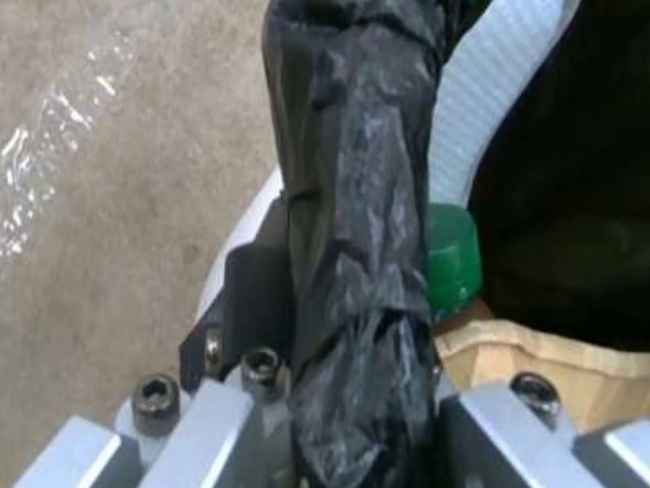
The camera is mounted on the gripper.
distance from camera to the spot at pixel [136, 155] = 451 mm
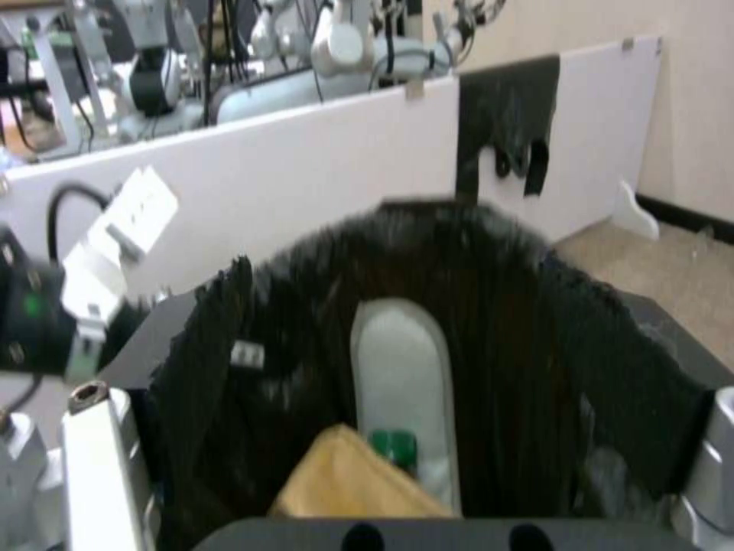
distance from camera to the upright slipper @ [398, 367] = 280 mm
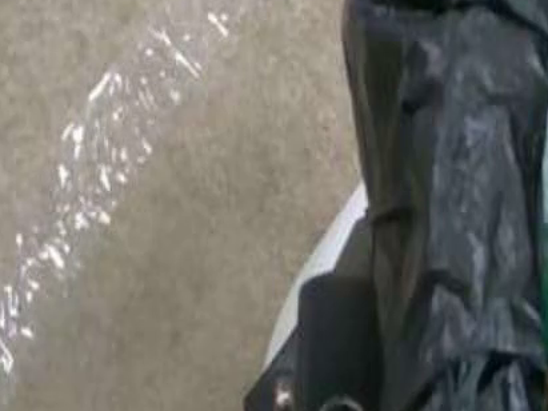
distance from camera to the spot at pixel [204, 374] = 386 mm
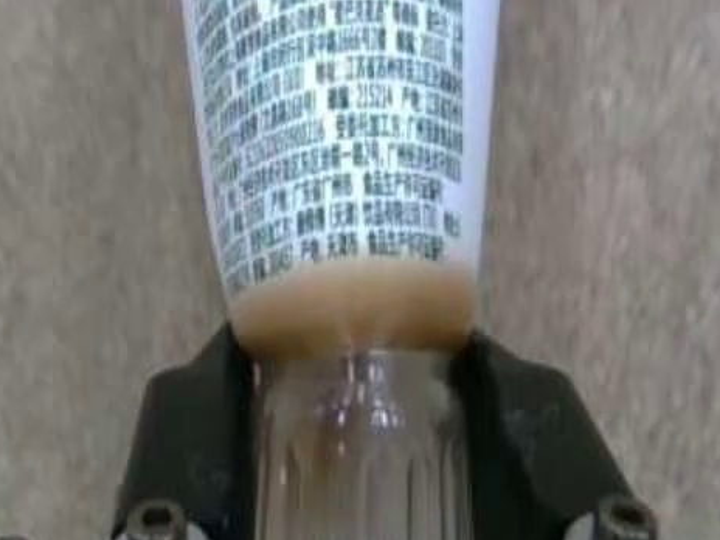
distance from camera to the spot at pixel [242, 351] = 119 mm
